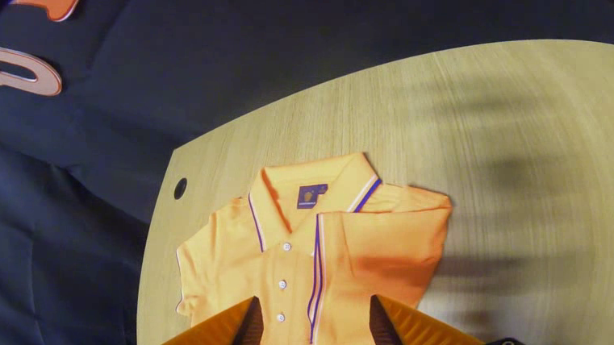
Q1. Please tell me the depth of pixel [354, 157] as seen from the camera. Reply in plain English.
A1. By my estimate, pixel [354, 157] is 25.1 centimetres from the camera.

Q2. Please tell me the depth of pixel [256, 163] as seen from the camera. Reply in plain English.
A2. By my estimate, pixel [256, 163] is 36.8 centimetres from the camera.

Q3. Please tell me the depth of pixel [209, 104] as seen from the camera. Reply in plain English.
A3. By my estimate, pixel [209, 104] is 42.0 centimetres from the camera.

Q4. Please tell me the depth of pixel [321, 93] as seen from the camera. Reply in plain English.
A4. By my estimate, pixel [321, 93] is 35.0 centimetres from the camera.

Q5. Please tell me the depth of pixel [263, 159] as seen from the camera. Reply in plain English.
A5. By my estimate, pixel [263, 159] is 36.2 centimetres from the camera.

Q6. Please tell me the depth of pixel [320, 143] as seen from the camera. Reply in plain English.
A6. By my estimate, pixel [320, 143] is 30.8 centimetres from the camera.

